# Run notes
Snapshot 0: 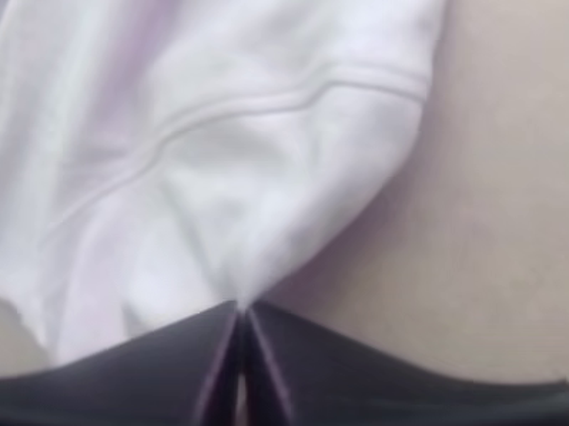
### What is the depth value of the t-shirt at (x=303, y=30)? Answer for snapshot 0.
11.3 centimeters

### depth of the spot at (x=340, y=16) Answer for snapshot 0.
10.6 centimeters

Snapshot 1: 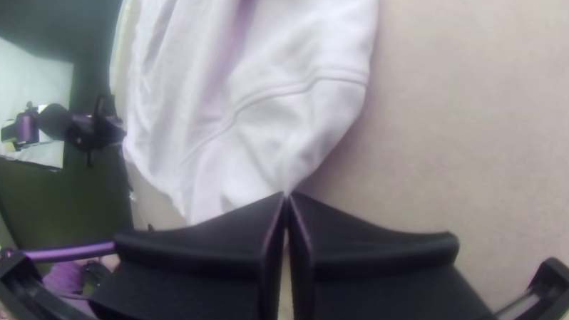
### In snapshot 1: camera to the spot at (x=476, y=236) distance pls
6.8 centimeters

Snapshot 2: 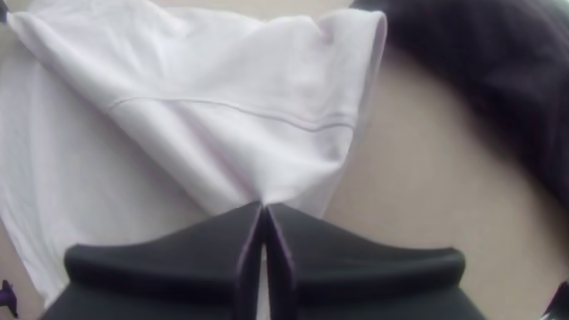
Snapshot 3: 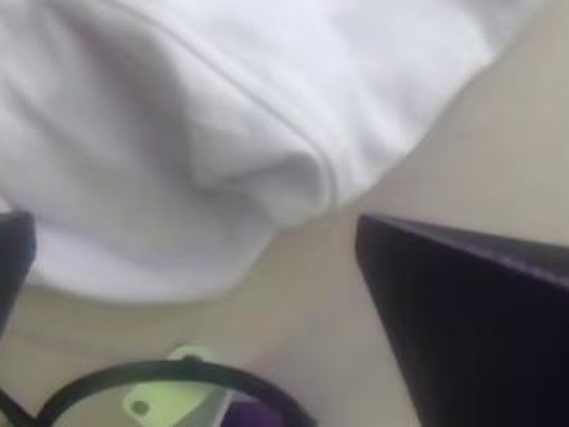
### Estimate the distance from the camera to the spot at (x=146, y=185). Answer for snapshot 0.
15.2 centimeters

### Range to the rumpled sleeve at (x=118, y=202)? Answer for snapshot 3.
19.6 centimeters

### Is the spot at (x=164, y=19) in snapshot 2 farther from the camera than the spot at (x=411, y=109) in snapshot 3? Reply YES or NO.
YES

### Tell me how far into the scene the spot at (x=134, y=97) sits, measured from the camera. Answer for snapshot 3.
16.7 centimeters

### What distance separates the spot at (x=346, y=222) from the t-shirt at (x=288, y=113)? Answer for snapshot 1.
6.9 centimeters

